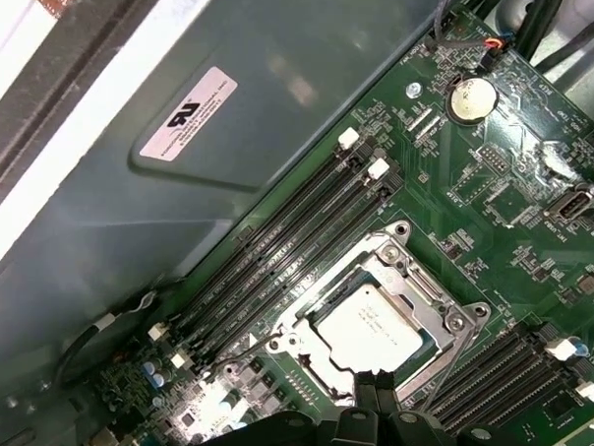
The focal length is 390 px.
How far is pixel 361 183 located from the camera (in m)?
0.199

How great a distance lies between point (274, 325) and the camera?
0.703ft

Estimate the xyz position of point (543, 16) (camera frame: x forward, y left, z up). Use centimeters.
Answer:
(19.0, -11.9, 9.9)

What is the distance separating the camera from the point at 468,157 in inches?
7.50

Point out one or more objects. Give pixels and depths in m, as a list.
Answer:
- cpu cover (435, 299): 0.190 m
- case wall (178, 238): 0.178 m
- green board (511, 218): 0.187 m

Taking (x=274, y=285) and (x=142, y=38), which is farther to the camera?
(x=274, y=285)

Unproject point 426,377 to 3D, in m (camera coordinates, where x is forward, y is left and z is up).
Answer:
(0.194, -0.065, -0.078)

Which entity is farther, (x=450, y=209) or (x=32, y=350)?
(x=450, y=209)

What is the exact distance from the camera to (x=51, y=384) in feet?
0.629

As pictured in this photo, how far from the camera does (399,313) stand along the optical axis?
0.193m

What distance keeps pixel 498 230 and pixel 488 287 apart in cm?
2.8

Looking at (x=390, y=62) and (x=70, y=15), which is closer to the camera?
(x=70, y=15)

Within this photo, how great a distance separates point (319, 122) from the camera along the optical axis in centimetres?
19.1

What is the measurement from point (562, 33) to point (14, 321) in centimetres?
26.7

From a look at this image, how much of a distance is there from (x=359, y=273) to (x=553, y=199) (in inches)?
3.82

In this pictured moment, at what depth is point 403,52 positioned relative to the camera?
195mm

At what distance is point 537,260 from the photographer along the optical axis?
0.606 feet

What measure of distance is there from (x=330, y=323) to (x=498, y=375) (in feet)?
0.274
